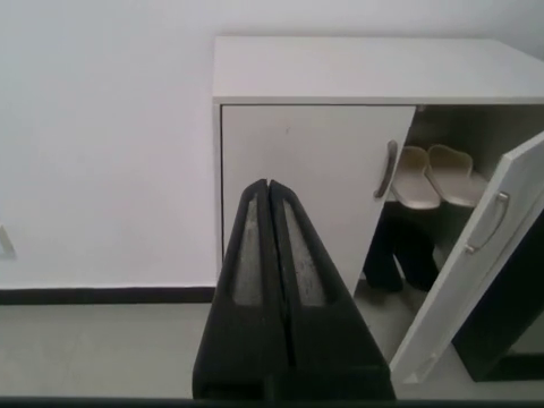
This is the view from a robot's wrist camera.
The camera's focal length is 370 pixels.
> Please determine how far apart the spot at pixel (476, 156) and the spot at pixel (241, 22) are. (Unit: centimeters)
Roughly 45.7cm
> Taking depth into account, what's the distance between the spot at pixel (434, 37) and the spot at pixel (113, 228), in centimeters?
Roughly 71.7cm
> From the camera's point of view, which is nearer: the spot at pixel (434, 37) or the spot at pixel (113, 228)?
The spot at pixel (434, 37)
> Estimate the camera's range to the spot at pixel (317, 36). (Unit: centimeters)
Roughly 60.0cm
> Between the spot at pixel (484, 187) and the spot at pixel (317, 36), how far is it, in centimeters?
Roughly 35.6cm
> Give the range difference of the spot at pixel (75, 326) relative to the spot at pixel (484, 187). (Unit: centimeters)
Roughly 26.9cm
